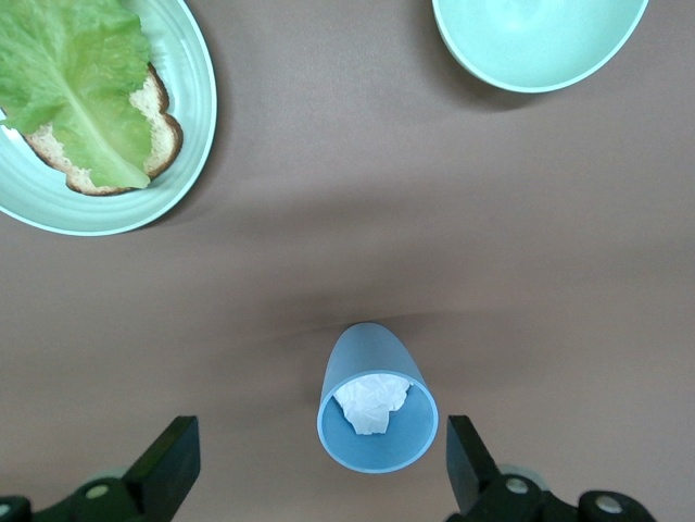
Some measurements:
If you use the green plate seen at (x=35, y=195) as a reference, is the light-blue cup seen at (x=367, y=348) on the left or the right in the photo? Right.
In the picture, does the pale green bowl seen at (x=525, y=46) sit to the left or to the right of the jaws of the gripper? Right.
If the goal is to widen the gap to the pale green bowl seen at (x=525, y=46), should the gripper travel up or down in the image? Down.
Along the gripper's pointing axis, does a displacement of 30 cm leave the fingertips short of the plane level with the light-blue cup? Nope.
